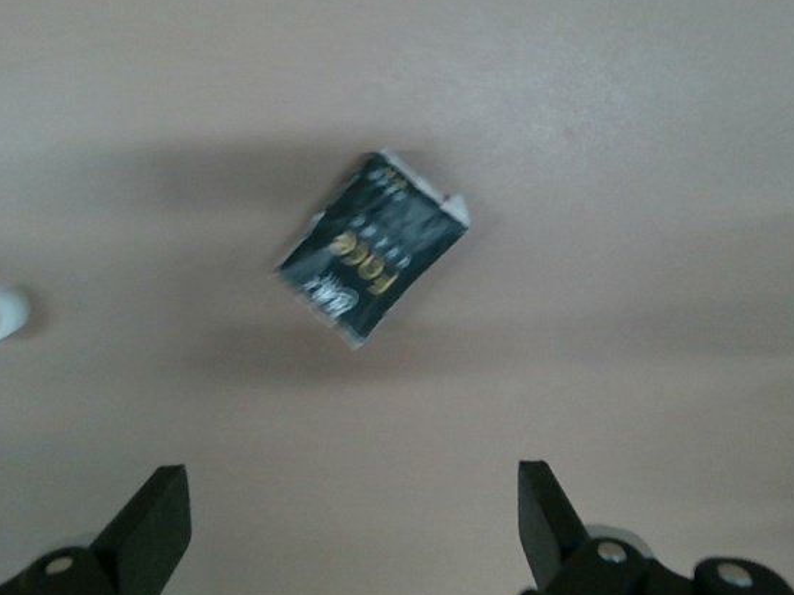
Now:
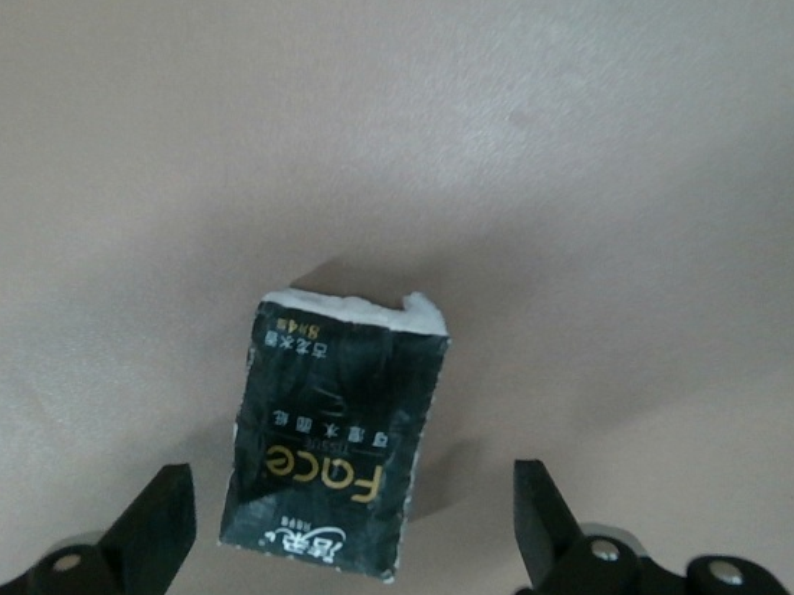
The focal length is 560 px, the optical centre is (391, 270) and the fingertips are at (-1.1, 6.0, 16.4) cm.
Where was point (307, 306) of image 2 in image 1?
[402, 168]
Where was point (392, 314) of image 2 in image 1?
[443, 200]
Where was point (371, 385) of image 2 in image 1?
[416, 231]
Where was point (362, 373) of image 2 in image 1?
[415, 222]
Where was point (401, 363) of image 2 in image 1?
[437, 229]
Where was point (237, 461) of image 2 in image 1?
[312, 234]
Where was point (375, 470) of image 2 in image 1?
[392, 277]
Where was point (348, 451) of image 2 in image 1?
[384, 258]
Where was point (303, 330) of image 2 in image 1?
[397, 180]
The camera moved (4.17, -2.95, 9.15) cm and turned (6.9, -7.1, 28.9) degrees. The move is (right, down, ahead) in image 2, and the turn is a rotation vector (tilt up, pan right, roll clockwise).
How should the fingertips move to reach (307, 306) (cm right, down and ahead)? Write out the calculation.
In image 1: (402, 168)
Lens distortion: small
Corrected for the turn = (402, 168) rotated by (-6.9, 7.1, -28.9) degrees = (435, 224)
Disparity in x = 435 − 307 = 128 px
Pixels from centre = 435 − 391 = 44 px
Depth = (focal length × move right − pixels from centre × move ahead) / disparity = (560 × 4.17 − 44 × 9.15) / 128 = (2335.2 − 402.6) / 128 = 1932.6 / 128 = 15.1 cm
Right of the camera = (x − centre x) × depth / focal length = (307 − 391) × 15.1 / 560 = -2.3 cm
Down from the camera = (y − centre y) × depth / focal length = (306 − 270) × 15.1 / 560 = 1.0 cm
From the fingertips = (right, down, depth) − fingertips = (-2.3, 1.0, 15.1) − (-1.1, 6.0, 16.4) = (-1.2, -5.0, -1.3) cm
Between the fingers? no
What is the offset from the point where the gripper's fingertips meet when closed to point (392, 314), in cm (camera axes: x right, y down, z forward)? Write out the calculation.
In image 1: (443, 200)
Lens distortion: small
Corrected for the turn = (443, 200) rotated by (-6.9, 7.1, -28.9) degrees = (486, 231)
Disparity in x = 486 − 392 = 94 px
Pixels from centre = 486 − 391 = 95 px
Depth = (focal length × move right − pixels from centre × move ahead) / disparity = (560 × 4.17 − 95 × 9.15) / 94 = (2335.2 − 869.25) / 94 = 1465.95 / 94 = 15.6 cm
Right of the camera = (x − centre x) × depth / focal length = (392 − 391) × 15.6 / 560 = 0.0 cm
Down from the camera = (y − centre y) × depth / focal length = (314 − 270) × 15.6 / 560 = 1.2 cm
From the fingertips = (right, down, depth) − fingertips = (0.0, 1.2, 15.6) − (-1.1, 6.0, 16.4) = (1.1, -4.8, -0.8) cm
Between the fingers? no
